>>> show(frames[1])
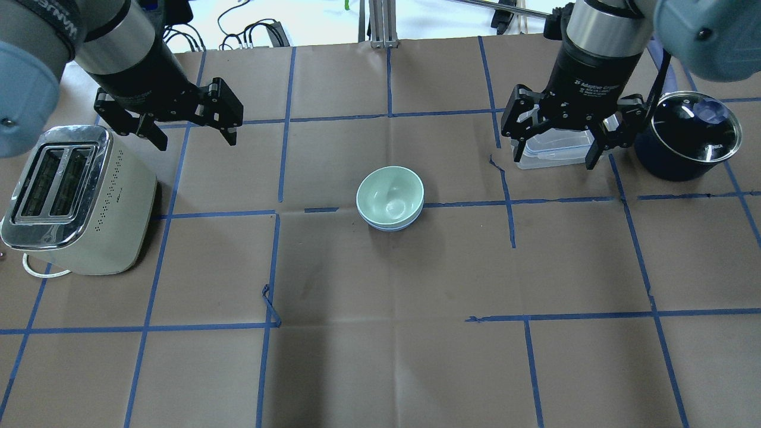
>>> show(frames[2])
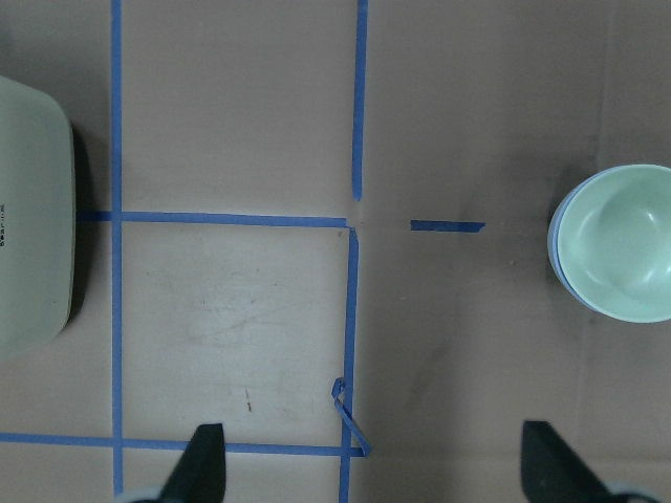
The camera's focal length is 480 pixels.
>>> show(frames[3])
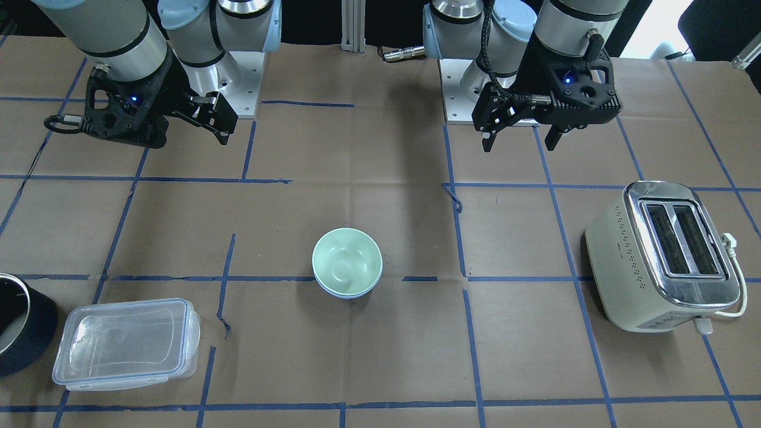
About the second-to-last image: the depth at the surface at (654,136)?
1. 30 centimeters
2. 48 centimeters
2. 48 centimeters
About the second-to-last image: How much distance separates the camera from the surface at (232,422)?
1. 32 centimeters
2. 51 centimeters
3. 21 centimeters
2. 51 centimeters
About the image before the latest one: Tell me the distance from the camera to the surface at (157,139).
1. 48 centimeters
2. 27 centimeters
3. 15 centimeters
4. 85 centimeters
1. 48 centimeters
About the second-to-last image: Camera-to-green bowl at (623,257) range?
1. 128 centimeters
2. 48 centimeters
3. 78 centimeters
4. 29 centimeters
2. 48 centimeters
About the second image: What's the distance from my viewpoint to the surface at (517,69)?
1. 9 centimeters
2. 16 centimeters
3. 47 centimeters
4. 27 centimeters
3. 47 centimeters
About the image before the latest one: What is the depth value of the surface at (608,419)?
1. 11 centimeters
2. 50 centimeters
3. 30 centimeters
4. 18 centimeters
2. 50 centimeters
